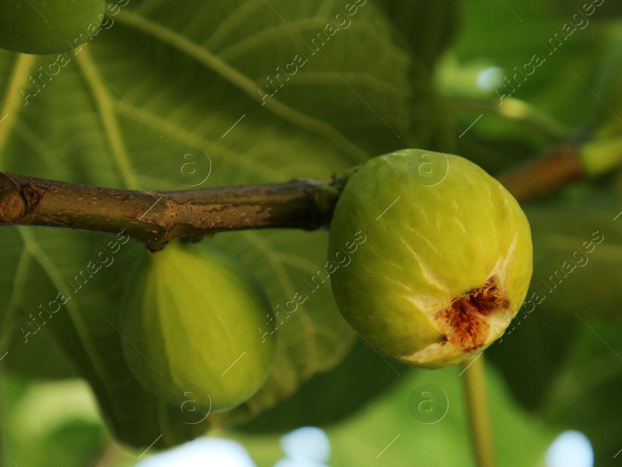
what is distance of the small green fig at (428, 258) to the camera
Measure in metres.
0.214
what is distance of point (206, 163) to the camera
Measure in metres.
0.292
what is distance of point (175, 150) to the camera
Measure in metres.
0.290
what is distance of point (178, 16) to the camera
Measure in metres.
0.279
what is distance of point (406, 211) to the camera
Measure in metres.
0.215
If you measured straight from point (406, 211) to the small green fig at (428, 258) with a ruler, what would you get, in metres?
0.010
